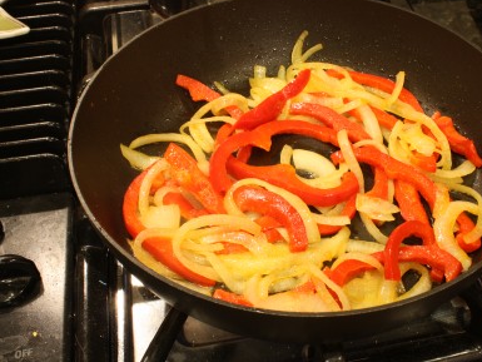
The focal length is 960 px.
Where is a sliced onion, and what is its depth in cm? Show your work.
Position in the image: (376, 208)
Edges: (356, 201), (398, 212)
Size in the image = sqrt((398 - 356)**2 + (212 - 201)**2) = 43 px
Physical size ~ 2.7 cm
Depth = focal length * physical size / size in the image = 960 * 2.7 / 43 = 60.3 cm
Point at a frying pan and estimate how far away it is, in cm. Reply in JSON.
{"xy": [272, 41], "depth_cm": 69.1}
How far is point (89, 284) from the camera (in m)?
0.545
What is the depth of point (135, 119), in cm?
63.9
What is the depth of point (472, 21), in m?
0.794
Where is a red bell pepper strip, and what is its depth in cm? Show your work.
Position in the image: (296, 183)
Edges: (228, 165), (354, 193)
Size in the image = sqrt((354 - 228)**2 + (193 - 165)**2) = 129 px
Physical size ~ 8.0 cm
Depth = focal length * physical size / size in the image = 960 * 8.0 / 129 = 59.5 cm
